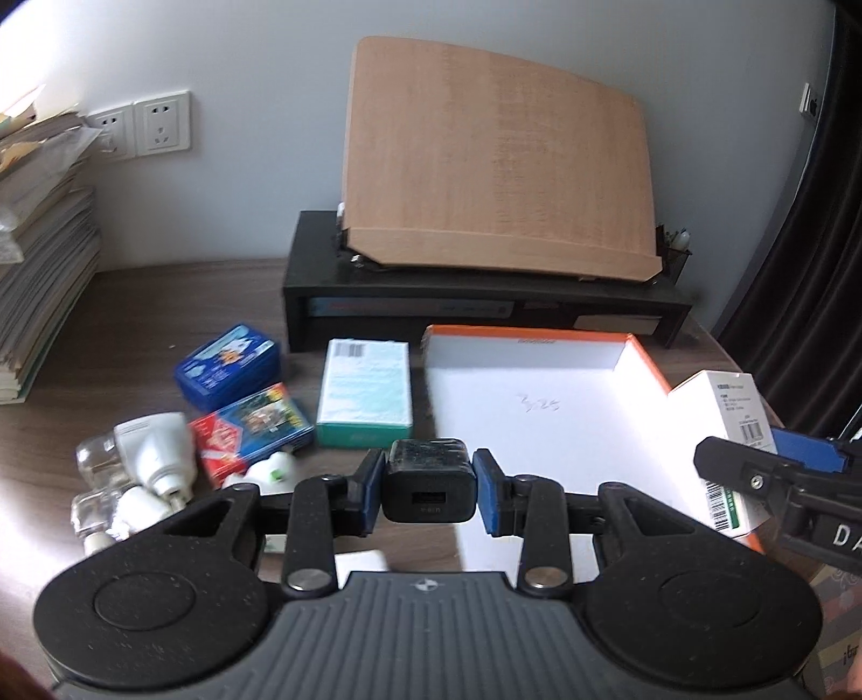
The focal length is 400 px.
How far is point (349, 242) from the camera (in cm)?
34.6
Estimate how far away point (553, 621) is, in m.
0.05
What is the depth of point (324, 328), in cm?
41.1
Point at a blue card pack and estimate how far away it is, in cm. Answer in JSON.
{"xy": [229, 366], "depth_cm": 30.7}
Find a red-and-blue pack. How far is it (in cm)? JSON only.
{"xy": [253, 431], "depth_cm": 27.9}
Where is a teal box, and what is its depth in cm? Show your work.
Location: (366, 398)
Endpoints: (320, 392), (411, 396)
Size in pixels = sqrt((411 - 320)^2 + (396 - 392)^2) = 91 px
True size: about 7.1 cm
Distance from the camera = focal length * true size / size in pixels = 400 * 7.1 / 91 = 31.2 cm
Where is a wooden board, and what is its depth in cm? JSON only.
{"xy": [495, 156], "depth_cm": 37.8}
